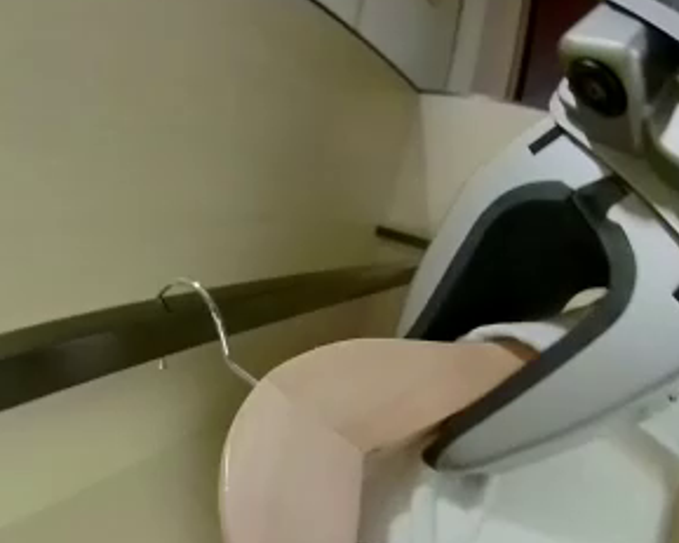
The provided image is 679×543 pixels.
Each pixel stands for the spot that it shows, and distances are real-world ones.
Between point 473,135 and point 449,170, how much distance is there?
0.259 ft

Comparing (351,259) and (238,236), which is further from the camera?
(351,259)

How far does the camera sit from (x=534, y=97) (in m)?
1.263

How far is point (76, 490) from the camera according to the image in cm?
25.1

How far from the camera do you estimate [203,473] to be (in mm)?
329

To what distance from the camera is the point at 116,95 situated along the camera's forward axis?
0.872 ft

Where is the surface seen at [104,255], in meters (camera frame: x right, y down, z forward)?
(-0.211, -0.025, 0.289)

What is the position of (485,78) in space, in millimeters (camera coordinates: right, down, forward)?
(511, -694, 1229)

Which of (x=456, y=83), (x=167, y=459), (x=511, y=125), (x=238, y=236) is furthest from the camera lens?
(x=456, y=83)

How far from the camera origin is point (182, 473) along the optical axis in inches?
12.60

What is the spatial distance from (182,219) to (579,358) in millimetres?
360

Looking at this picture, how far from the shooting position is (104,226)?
284 millimetres

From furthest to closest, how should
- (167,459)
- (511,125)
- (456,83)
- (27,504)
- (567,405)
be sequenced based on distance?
1. (456,83)
2. (511,125)
3. (167,459)
4. (27,504)
5. (567,405)

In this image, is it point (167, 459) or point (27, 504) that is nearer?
point (27, 504)

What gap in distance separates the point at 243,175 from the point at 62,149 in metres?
0.199

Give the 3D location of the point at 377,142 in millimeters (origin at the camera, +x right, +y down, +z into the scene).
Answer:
(65, -222, 625)

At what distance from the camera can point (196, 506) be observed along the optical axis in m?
0.284

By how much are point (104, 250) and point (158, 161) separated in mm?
98

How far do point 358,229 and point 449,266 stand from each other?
1.741 ft

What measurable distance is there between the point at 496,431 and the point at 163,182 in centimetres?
34.4

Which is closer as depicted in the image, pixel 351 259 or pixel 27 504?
pixel 27 504

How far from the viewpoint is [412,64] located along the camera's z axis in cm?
98.8

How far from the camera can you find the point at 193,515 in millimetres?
273
